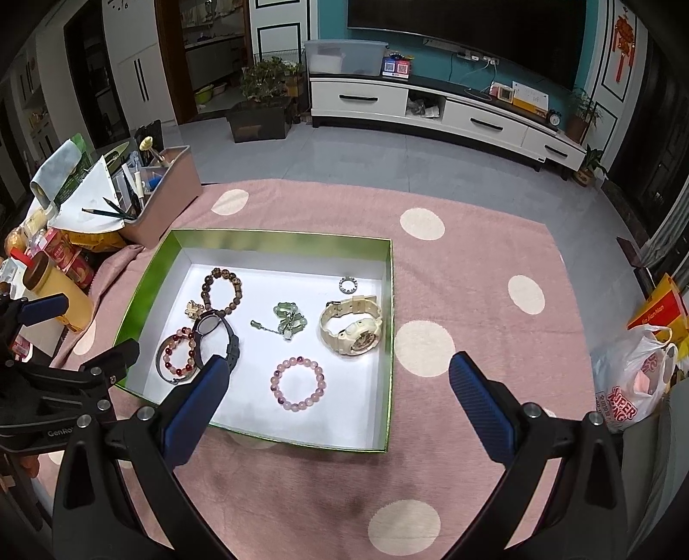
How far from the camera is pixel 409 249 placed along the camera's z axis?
0.36 meters

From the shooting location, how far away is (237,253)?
31.2 centimetres

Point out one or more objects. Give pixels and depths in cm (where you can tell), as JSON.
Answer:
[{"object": "brown bead bracelet", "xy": [221, 290]}, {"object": "plastic bag", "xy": [633, 383]}, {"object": "brown organizer", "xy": [159, 194], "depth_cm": 34.3}, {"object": "green box", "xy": [389, 344], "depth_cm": 21.3}, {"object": "cream watch", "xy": [351, 329], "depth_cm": 24.7}, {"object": "small ring", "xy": [348, 284]}]

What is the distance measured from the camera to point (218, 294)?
31.4 cm

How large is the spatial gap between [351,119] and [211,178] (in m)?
0.96

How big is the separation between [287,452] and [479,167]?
1.69m

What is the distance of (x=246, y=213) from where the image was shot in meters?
0.41

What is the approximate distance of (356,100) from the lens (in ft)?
4.46

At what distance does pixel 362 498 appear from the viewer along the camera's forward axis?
18.7 centimetres

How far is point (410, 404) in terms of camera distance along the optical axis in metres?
0.24

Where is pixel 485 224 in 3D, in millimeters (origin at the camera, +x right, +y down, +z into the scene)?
(247, -95, 397)

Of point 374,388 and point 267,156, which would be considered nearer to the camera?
point 374,388

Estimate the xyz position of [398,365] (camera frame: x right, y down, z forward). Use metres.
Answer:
(0.062, 0.091, 0.268)

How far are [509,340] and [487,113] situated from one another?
63.62 inches

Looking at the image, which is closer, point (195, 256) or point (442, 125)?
point (195, 256)

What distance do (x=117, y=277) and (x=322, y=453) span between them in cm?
41.3

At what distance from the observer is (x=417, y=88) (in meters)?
1.22

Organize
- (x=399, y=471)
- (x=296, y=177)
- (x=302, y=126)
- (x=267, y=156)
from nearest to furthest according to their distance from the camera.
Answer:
1. (x=399, y=471)
2. (x=296, y=177)
3. (x=267, y=156)
4. (x=302, y=126)
